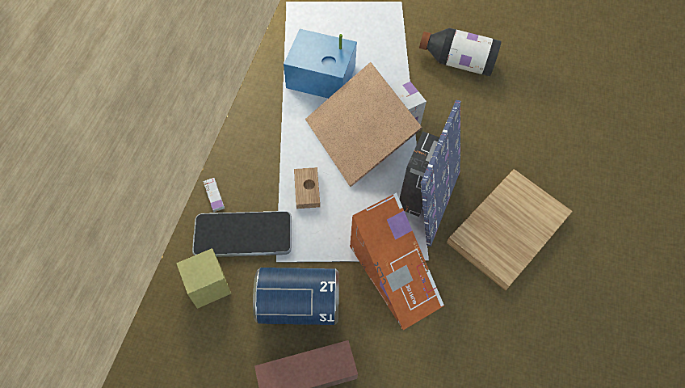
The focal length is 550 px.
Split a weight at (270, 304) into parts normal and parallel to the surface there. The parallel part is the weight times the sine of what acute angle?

36°

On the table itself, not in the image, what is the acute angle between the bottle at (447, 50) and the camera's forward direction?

74°

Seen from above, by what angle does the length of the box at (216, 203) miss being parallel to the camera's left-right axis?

68°

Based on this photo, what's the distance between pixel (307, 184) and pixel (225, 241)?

153 millimeters

